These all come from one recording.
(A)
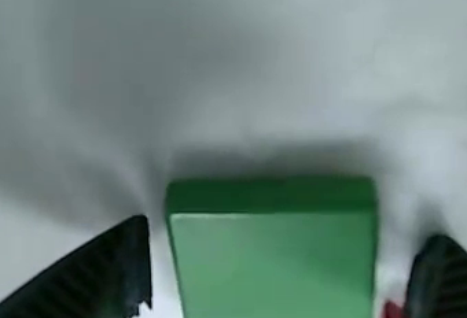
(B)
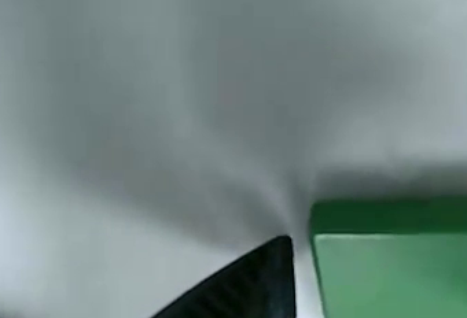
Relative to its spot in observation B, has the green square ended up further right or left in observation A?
Left
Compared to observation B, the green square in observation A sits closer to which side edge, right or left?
Left
